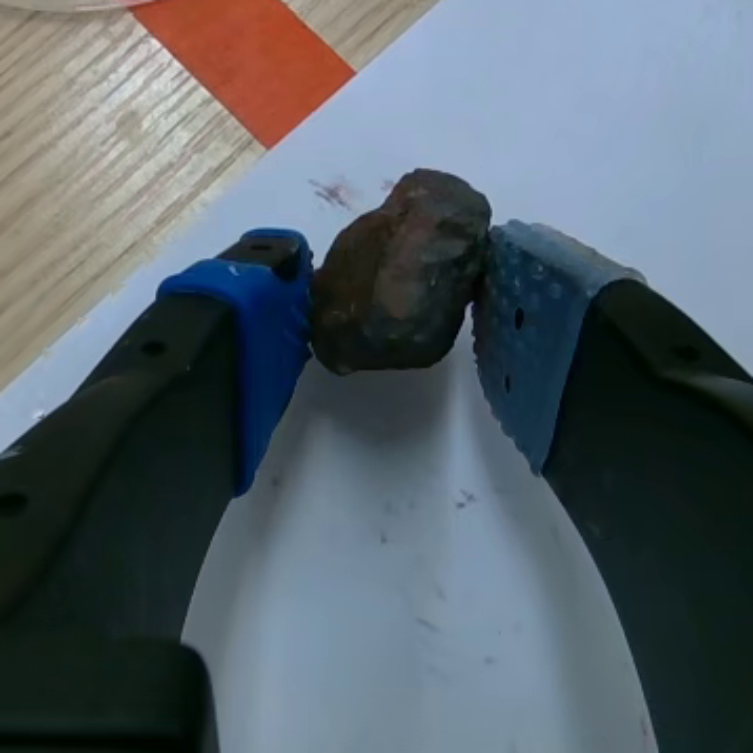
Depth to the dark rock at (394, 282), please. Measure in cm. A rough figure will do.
11 cm, roughly.
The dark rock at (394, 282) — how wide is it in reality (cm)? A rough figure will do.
The dark rock at (394, 282): about 2 cm.
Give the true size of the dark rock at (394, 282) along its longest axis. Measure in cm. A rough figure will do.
Estimated 3 cm.
